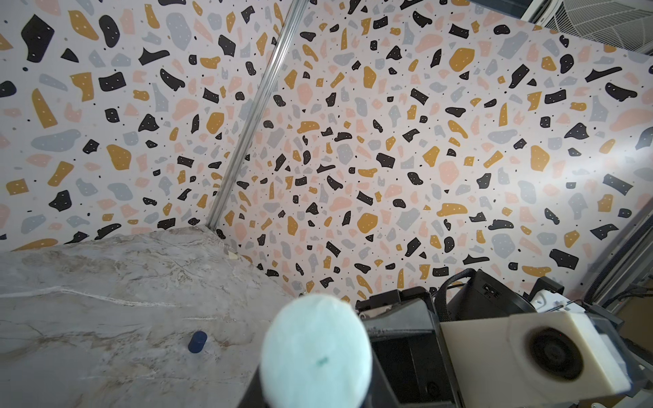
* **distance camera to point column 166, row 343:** 40.3 centimeters
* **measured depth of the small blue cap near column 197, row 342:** 41.4 centimeters
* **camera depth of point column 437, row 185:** 65.3 centimeters
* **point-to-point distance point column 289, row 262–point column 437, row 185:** 51.8 centimeters
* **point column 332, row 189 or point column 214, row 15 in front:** Point column 214, row 15
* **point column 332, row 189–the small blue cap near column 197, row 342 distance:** 50.4 centimeters
